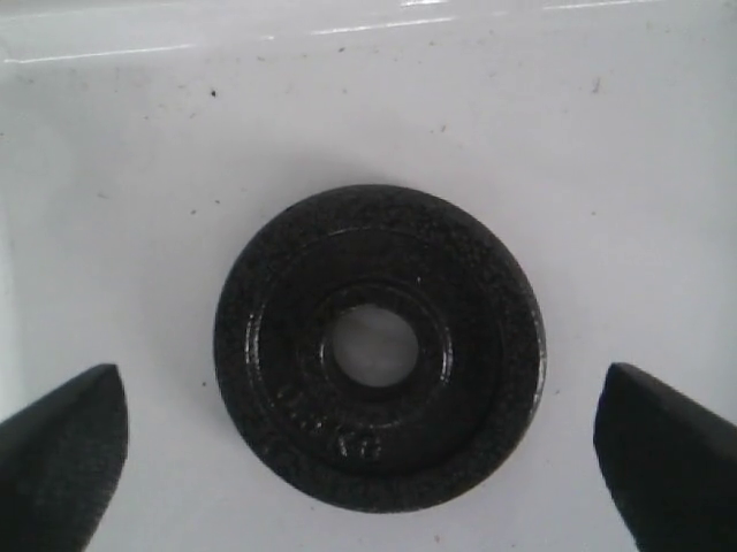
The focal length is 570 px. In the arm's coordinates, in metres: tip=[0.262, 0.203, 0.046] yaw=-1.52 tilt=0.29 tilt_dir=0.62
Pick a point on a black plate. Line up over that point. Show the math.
Black plate: pixel (379, 346)
Spot straight below the gripper: (388, 339)
Gap right in the picture ~ -0.003 m
Gap up in the picture ~ -0.002 m
Picture right, in the arm's axes = (cos(yaw), sin(yaw)) = (cos(-1.52), sin(-1.52)) = (0.051, -0.999)
Picture up, in the arm's axes = (-sin(yaw), cos(yaw)) = (0.999, 0.051)
Move = gap right * picture right + gap up * picture up = -0.003 * (0.051, -0.999) + (-0.002) * (0.999, 0.051) = (-0.002, 0.003) m
Target = tip + move = (0.262, 0.203) + (-0.002, 0.003) = (0.260, 0.206) m
Distance to move = sqrt((-0.002)**2 + 0.003**2) = 0.004 m
Lined up already (within 0.02 m)? 0.004 < 0.02, so yes
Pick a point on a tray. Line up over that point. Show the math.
Tray: pixel (576, 115)
Spot straight below the gripper: (388, 339)
Gap right in the picture ~ 0.050 m
Gap up in the picture ~ 0.066 m
Picture right, in the arm's axes = (cos(yaw), sin(yaw)) = (cos(-1.52), sin(-1.52)) = (0.051, -0.999)
Picture up, in the arm's axes = (-sin(yaw), cos(yaw)) = (0.999, 0.051)
Move = gap right * picture right + gap up * picture up = 0.050 * (0.051, -0.999) + 0.066 * (0.999, 0.051) = (0.068, -0.047) m
Target = tip + move = (0.262, 0.203) + (0.068, -0.047) = (0.330, 0.156) m
Distance to move = sqrt(0.068**2 + (-0.047)**2) = 0.083 m
Lined up already (within 0.02 m)? 0.083 >= 0.02, so no
